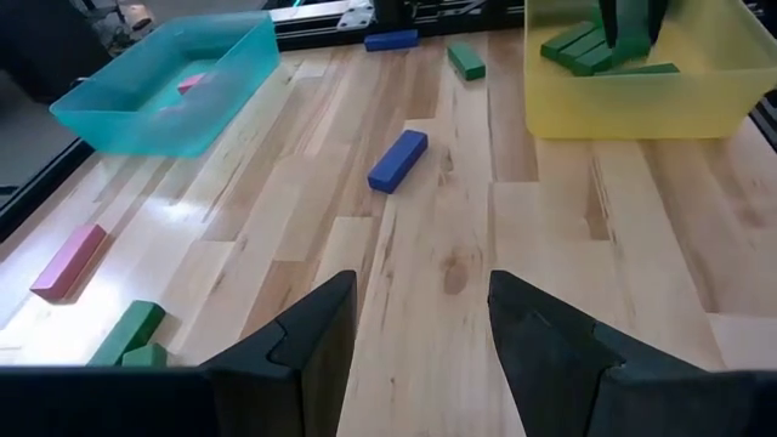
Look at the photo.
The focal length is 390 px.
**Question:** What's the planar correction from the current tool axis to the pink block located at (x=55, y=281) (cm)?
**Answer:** Left: 30.4 cm; down: 10.9 cm.

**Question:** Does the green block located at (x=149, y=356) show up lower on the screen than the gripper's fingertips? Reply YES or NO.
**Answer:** YES.

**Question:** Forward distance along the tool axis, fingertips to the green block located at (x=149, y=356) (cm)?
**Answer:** About 12.6 cm.

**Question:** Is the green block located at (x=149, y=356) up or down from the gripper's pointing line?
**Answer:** Down.

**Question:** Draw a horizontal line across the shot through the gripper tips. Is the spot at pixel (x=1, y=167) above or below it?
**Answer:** Above.

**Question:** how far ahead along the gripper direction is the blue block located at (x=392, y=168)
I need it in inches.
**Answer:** About 10.3 in.

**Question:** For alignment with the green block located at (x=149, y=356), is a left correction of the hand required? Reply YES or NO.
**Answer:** YES.

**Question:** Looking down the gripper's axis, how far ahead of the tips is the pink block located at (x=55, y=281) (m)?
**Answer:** About 0.204 m.

